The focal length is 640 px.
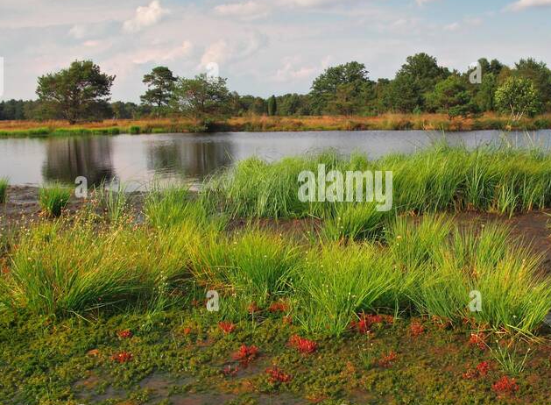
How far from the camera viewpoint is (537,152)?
12.8 meters

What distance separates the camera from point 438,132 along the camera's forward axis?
634 inches

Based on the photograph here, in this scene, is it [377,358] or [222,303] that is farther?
[222,303]

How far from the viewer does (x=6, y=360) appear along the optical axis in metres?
5.29

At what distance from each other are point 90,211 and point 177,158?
19.9 m

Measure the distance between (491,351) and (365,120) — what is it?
5649 centimetres

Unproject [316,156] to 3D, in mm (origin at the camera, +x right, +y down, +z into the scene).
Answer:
(927, -1004, 13990)

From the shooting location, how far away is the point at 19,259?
6.58 metres

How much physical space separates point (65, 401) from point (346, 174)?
8086 mm

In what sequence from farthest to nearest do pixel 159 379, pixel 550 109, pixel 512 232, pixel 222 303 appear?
pixel 550 109
pixel 512 232
pixel 222 303
pixel 159 379

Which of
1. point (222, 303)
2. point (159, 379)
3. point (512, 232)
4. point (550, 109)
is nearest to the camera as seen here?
point (159, 379)

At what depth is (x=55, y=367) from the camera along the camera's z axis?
511 centimetres

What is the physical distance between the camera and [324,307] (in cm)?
567

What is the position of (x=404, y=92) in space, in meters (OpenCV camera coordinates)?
(13.56, -11.51, 66.13)

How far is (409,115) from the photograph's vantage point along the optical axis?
201ft

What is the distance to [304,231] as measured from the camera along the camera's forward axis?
907 centimetres

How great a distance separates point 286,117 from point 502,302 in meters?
66.7

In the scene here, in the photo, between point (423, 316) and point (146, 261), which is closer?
point (423, 316)

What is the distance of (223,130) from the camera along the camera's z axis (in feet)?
205

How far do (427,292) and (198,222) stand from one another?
4.72 metres

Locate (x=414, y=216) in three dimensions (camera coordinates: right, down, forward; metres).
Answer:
(2.32, 0.22, 10.39)

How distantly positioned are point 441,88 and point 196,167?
37.6m
